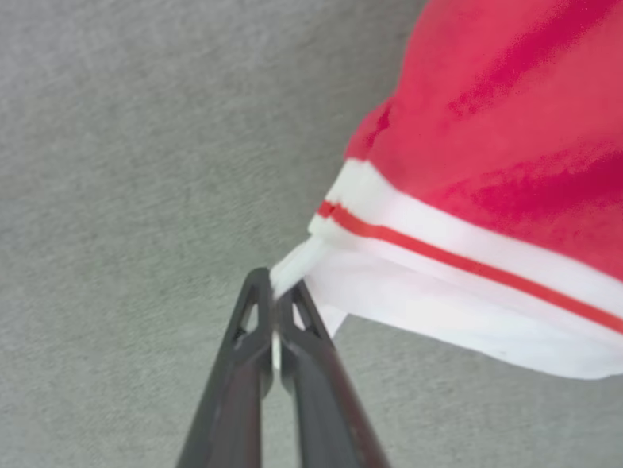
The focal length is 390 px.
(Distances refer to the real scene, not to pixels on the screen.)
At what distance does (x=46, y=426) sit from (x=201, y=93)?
0.159m

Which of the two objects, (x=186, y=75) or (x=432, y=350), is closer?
(x=186, y=75)

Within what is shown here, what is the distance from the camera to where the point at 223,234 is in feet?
0.449

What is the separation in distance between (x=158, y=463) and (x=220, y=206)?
125 millimetres

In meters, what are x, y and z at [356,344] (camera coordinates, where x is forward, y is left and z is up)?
(0.161, -0.018, -0.045)

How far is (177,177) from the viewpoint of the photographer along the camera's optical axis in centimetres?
12.9

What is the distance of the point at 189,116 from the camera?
0.405 feet

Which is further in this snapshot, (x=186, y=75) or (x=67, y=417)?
(x=67, y=417)

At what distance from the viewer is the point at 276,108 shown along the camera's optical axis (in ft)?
0.405

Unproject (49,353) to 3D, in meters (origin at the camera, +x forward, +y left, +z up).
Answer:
(0.151, 0.107, -0.049)

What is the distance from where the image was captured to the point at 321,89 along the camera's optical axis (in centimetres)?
12.2

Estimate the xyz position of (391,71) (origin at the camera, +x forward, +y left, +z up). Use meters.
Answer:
(0.121, -0.025, 0.050)

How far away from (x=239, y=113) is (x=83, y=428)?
0.151 metres

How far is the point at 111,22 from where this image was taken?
115 millimetres

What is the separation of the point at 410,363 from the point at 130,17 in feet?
0.536

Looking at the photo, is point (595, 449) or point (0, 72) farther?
point (595, 449)

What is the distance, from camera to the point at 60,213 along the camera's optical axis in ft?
0.435

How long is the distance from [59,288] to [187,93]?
0.090 m

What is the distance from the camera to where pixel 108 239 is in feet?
0.446

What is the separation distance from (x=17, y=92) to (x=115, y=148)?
0.039m

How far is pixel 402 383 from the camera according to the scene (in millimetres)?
168
